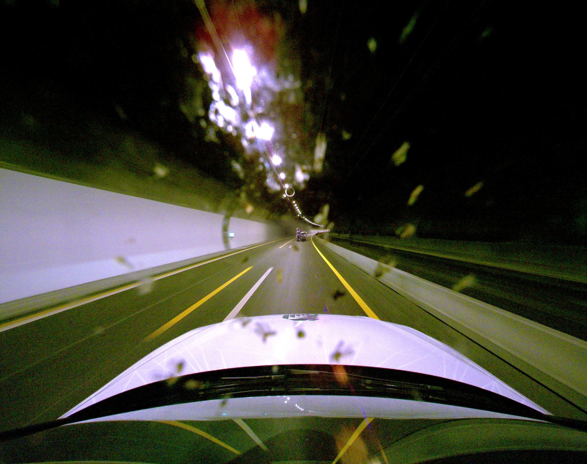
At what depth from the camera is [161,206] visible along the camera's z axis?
419 inches

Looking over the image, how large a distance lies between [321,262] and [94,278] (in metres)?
8.51

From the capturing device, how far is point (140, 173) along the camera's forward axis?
865 cm

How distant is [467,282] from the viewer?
20.6 feet

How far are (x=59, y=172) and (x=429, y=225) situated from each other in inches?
797

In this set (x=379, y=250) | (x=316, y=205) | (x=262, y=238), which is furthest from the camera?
(x=316, y=205)

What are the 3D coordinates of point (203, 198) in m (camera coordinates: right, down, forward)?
(-6.13, -2.08, 14.33)

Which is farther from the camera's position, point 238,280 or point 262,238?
point 262,238

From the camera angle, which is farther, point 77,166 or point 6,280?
point 77,166

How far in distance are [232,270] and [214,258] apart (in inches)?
199

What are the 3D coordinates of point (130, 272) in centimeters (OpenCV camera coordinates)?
(-636, 158, 836)

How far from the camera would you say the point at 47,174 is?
5.81 metres

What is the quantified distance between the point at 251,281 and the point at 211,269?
3.04 meters

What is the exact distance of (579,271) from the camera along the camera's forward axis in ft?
23.4

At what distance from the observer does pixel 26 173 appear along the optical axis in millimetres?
5389

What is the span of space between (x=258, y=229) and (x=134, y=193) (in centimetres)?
2496

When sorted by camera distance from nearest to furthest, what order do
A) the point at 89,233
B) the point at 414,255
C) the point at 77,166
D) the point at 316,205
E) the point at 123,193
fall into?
1. the point at 77,166
2. the point at 89,233
3. the point at 123,193
4. the point at 414,255
5. the point at 316,205

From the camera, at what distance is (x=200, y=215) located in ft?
48.4

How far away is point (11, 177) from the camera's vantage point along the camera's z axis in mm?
5114

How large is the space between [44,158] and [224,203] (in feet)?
40.8

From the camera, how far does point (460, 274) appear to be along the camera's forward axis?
739 centimetres

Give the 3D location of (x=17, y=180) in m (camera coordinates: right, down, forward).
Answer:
(-6.69, -1.19, 5.24)
